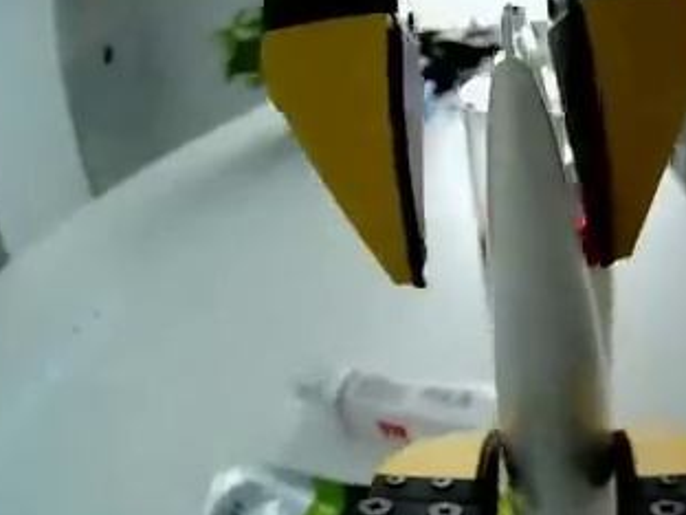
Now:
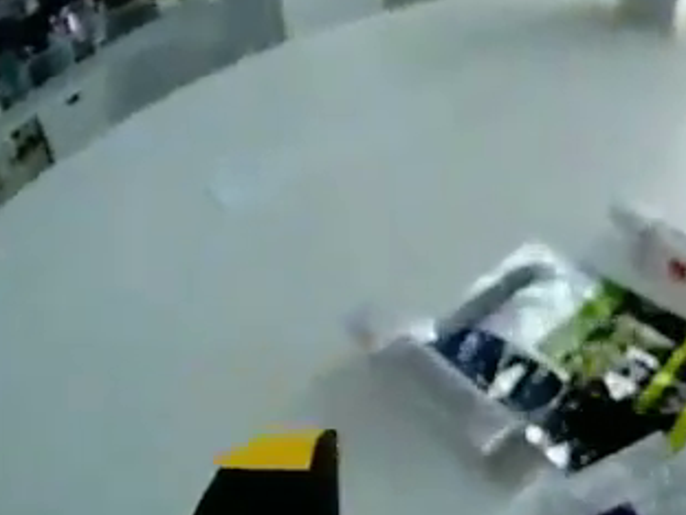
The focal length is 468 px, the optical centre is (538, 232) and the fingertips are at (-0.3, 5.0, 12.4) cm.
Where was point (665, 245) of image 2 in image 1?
[363, 405]
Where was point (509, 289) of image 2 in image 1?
out of view
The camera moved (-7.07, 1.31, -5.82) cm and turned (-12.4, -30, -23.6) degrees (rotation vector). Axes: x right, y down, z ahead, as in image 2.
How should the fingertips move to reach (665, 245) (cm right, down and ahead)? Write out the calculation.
Same point in image 1: (363, 405)
Lens distortion: too large to triangulate
Depth by eye ≈ 29.3 cm
Right of the camera = (x - centre x) × depth / focal length = (665 - 538) × 29.3 / 468 = 8.0 cm
Down from the camera = (y - centre y) × depth / focal length = (245 - 232) × 29.3 / 468 = 0.8 cm
Offset = (right, down, depth) - fingertips = (8.0, 0.8, 29.3) - (-0.3, 5.0, 12.4) = (8.3, -4.2, 16.9) cm
Between the fingers? no
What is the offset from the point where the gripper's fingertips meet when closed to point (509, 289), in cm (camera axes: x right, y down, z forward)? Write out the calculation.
Same point in image 1: out of view, so can't triangulate
Depth by eye ≈ 29.5 cm
Right of the camera = (x - centre x) × depth / focal length = (509 - 538) × 29.5 / 468 = -1.8 cm
Down from the camera = (y - centre y) × depth / focal length = (289 - 232) × 29.5 / 468 = 3.6 cm
Offset = (right, down, depth) - fingertips = (-1.8, 3.6, 29.5) - (-0.3, 5.0, 12.4) = (-1.5, -1.4, 17.1) cm
Between the fingers? no
